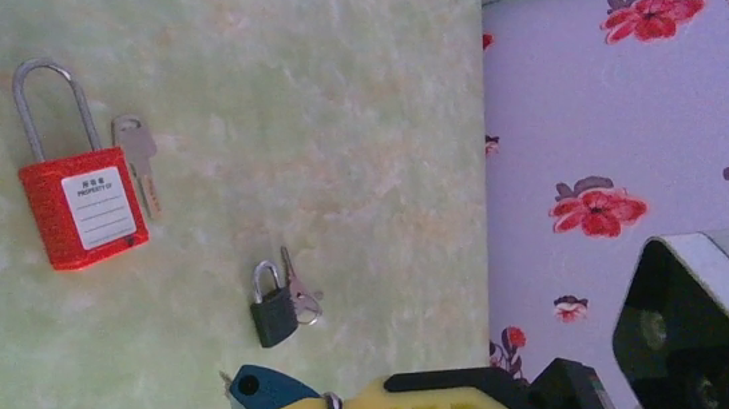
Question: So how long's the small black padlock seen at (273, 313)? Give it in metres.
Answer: 0.050 m

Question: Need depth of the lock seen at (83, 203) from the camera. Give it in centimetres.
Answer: 21.6 cm

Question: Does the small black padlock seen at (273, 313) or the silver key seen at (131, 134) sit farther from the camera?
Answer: The small black padlock

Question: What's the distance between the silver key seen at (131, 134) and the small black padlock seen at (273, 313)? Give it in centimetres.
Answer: 13.5 cm

